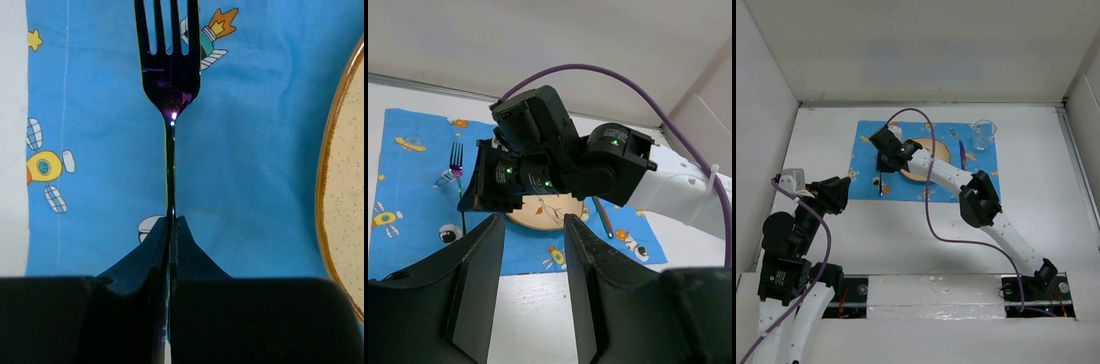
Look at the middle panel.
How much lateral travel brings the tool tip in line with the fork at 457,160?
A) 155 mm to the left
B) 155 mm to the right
A
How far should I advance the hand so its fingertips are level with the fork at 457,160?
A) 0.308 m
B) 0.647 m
A
